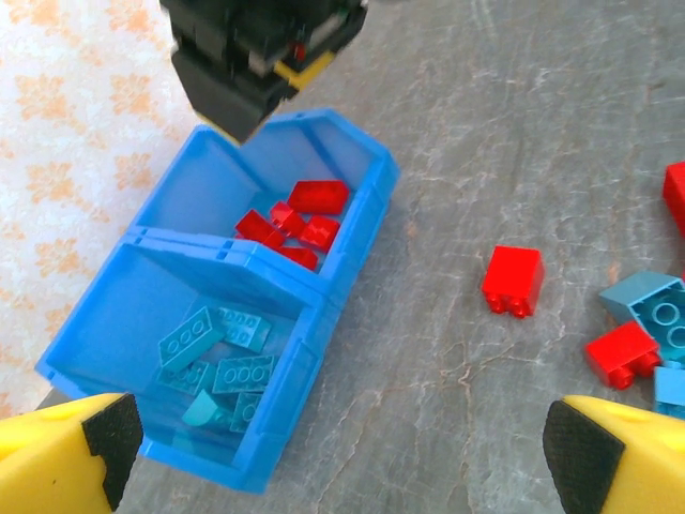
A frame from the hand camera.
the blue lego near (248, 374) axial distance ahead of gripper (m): 0.221
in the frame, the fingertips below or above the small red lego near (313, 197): below
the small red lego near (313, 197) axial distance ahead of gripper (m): 0.376
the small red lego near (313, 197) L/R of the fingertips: left
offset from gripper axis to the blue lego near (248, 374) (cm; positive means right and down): -8.3, 18.4
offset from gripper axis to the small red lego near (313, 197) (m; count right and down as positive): -0.034, 0.070
